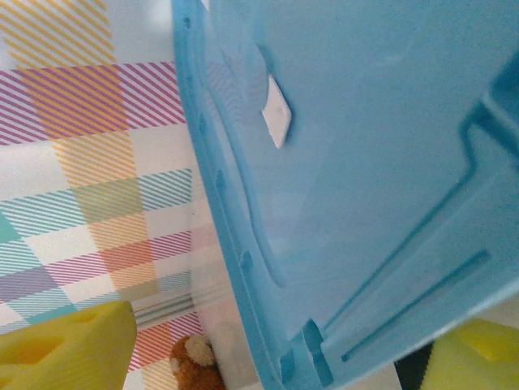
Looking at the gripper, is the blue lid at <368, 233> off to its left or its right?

right

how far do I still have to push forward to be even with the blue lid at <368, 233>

4.9 cm

